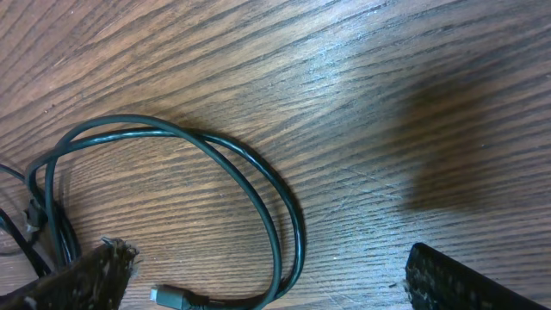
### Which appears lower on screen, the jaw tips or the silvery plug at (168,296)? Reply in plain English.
In the photo, the silvery plug at (168,296) appears lower than the jaw tips.

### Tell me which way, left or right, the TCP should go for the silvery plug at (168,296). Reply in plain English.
From the hand's current position, the silvery plug at (168,296) is to the left.

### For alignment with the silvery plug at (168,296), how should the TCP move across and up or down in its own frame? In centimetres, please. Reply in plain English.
The in-plane displacement from the gripper axis to the silvery plug at (168,296) amounts to 6.7 centimetres to the left and 8.5 centimetres down.

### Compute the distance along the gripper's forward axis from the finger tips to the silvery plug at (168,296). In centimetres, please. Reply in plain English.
Measured along the approach axis, the fingertips are short of the silvery plug at (168,296) by 5.1 centimetres.

